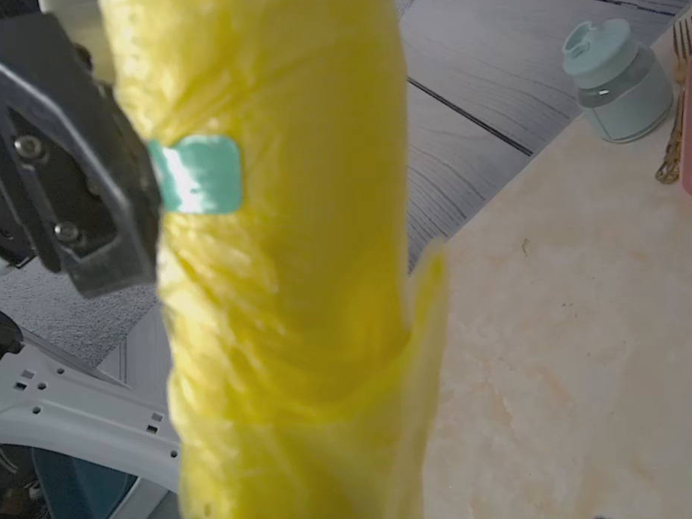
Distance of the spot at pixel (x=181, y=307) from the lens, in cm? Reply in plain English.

The range from the camera to the spot at pixel (x=181, y=307) is 8.0 centimeters.

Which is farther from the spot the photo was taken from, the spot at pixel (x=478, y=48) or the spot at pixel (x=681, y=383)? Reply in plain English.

Depth comparison of the spot at pixel (x=478, y=48) and the spot at pixel (x=681, y=383): the farther is the spot at pixel (x=478, y=48).

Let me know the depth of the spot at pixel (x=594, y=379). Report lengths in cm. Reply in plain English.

The camera depth at the spot at pixel (x=594, y=379) is 39.7 centimeters.

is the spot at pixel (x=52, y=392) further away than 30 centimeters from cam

yes

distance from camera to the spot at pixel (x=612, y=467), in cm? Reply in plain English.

From where the picture was taken, the spot at pixel (x=612, y=467) is about 35.1 centimeters away.

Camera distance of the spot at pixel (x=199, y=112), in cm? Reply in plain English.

From where the picture was taken, the spot at pixel (x=199, y=112) is about 7.2 centimeters away.

